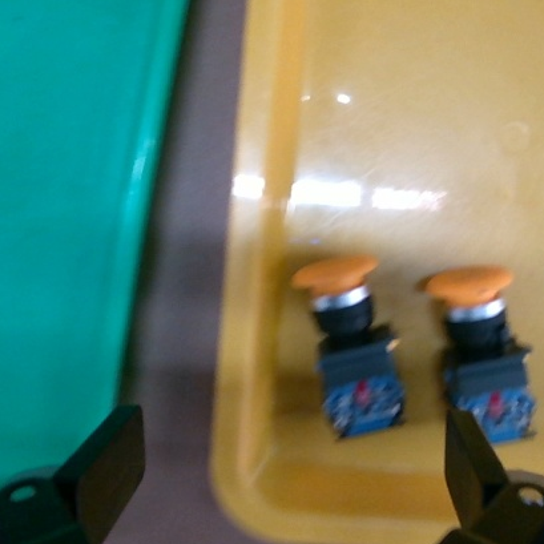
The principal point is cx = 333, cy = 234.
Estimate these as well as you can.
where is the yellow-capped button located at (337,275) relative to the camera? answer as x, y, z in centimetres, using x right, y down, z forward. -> (0.2, 1.8, 23.0)
